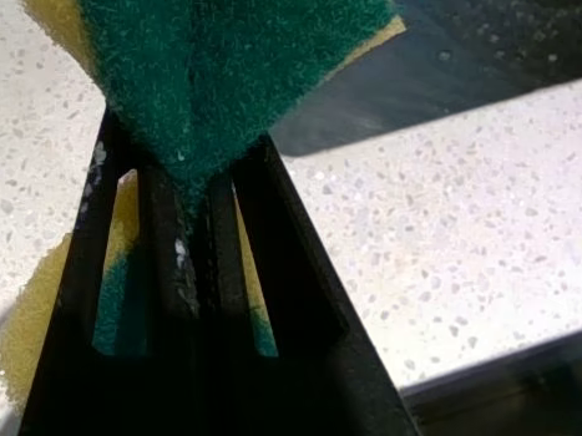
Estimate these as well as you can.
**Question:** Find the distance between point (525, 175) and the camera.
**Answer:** 36.4cm

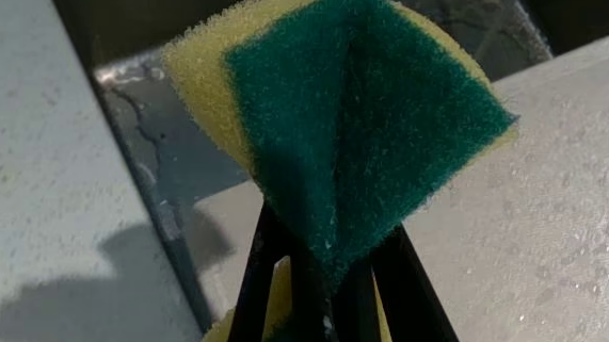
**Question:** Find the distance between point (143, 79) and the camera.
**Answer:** 70.8cm

